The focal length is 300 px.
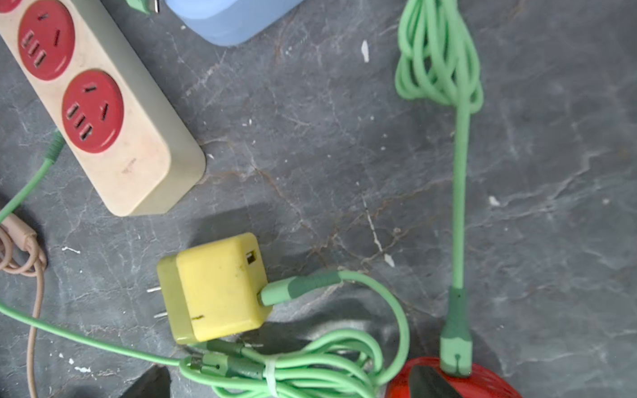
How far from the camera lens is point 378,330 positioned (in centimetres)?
14.5

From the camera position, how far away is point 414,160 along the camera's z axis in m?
0.140

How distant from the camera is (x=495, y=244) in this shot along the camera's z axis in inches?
5.31

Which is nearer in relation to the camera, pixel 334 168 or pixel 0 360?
pixel 334 168

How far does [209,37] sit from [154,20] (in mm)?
49

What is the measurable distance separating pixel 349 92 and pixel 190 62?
87 mm

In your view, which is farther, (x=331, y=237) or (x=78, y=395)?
(x=78, y=395)

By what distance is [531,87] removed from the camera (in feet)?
0.429

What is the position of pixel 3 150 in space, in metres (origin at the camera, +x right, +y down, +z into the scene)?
(-0.216, -0.031, 0.189)

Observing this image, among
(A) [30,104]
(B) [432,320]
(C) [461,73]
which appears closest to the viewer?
(C) [461,73]

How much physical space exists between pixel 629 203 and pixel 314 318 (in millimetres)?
133

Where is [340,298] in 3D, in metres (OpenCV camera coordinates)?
(0.010, 0.045, 0.148)

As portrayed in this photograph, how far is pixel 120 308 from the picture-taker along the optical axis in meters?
0.174

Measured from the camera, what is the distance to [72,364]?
18.4 centimetres

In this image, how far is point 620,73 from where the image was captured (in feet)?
0.412

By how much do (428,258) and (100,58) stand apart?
0.577 ft

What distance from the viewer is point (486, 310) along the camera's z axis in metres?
0.136

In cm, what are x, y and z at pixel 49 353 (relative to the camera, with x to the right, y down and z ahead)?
(-18.5, 9.9, 18.7)

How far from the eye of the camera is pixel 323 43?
145 mm

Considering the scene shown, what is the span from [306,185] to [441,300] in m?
0.078

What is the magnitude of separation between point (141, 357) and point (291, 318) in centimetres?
9.9

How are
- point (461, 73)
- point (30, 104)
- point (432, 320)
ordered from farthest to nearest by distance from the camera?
1. point (30, 104)
2. point (432, 320)
3. point (461, 73)
